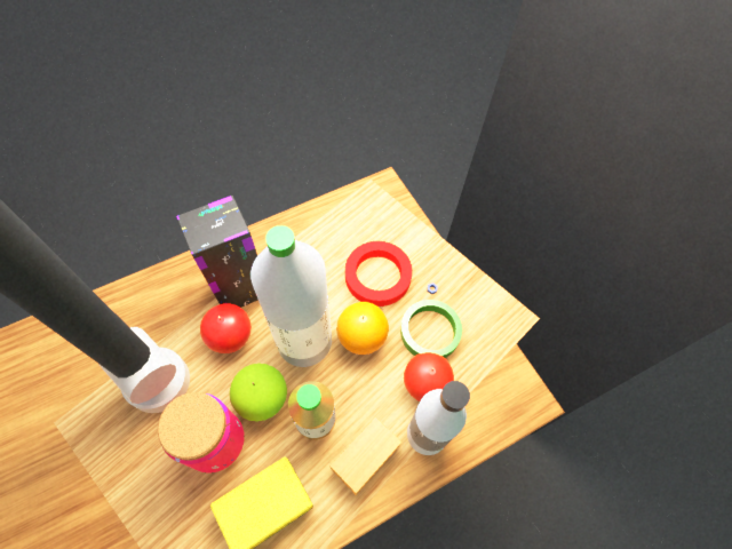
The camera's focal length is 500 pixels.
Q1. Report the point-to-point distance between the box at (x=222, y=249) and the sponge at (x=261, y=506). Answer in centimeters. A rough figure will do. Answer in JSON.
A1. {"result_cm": 34}

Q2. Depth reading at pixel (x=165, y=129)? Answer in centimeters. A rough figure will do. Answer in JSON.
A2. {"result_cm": 198}

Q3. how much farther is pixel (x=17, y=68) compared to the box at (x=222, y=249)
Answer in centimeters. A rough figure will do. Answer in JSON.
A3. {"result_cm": 145}

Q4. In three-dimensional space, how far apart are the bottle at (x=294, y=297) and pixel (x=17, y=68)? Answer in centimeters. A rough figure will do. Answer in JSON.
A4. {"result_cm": 226}

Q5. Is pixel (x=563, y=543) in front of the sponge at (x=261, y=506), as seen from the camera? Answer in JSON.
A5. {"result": false}

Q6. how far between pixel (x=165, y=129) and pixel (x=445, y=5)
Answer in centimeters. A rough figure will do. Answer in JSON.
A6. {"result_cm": 143}

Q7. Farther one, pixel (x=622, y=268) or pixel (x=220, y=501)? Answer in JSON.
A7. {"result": "pixel (x=622, y=268)"}

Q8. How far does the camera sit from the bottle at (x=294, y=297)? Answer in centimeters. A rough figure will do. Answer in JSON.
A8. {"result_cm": 57}

